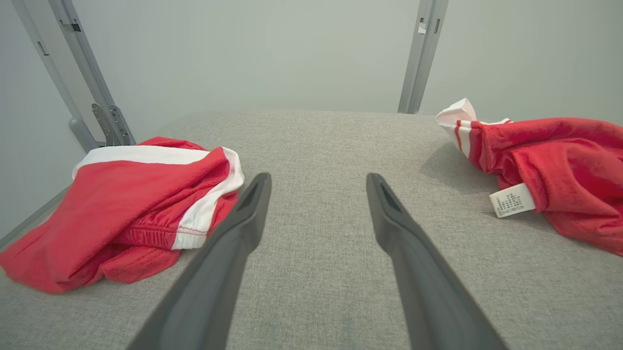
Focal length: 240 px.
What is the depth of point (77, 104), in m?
0.76
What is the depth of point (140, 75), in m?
0.76
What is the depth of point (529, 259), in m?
0.19
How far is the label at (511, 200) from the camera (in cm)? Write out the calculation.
Physical size: about 2.5 cm
Edges: (507, 188), (516, 213)
Apparent size = sqrt((516 - 507)^2 + (213 - 188)^2) = 27 px
Distance = focal length * physical size / apparent size = 240 * 2.5 / 27 = 22.2 cm
